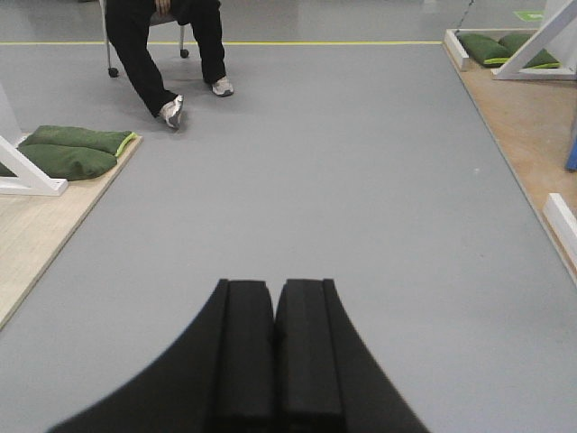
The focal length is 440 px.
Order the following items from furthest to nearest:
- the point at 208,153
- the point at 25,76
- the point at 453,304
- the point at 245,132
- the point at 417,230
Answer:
the point at 25,76 → the point at 245,132 → the point at 208,153 → the point at 417,230 → the point at 453,304

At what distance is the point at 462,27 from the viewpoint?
10.573 ft

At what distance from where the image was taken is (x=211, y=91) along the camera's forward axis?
2482mm

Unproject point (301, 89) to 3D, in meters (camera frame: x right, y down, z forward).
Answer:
(0.128, -0.583, 2.443)

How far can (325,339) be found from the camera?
11.6cm

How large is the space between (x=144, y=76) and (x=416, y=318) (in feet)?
5.174

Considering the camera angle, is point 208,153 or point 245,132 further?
point 245,132

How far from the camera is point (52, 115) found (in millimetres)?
2337

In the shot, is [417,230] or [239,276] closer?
[239,276]

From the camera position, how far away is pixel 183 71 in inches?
108.65

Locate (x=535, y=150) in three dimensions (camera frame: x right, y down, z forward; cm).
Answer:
(103.2, -18.3, 179.9)

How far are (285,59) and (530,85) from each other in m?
1.403

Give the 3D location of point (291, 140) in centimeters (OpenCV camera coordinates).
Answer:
(6.0, -24.9, 198.8)

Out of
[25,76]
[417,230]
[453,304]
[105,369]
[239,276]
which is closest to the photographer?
[105,369]

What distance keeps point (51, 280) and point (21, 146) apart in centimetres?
81.7

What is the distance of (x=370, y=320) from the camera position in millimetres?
1171

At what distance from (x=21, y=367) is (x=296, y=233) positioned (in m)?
0.843

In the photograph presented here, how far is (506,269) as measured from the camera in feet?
4.267

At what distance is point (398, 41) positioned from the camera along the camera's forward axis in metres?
3.009

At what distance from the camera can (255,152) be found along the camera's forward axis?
6.275ft

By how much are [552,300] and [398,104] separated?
1.277 meters

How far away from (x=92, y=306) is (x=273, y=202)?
68.3 centimetres

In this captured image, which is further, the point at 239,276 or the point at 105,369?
the point at 239,276
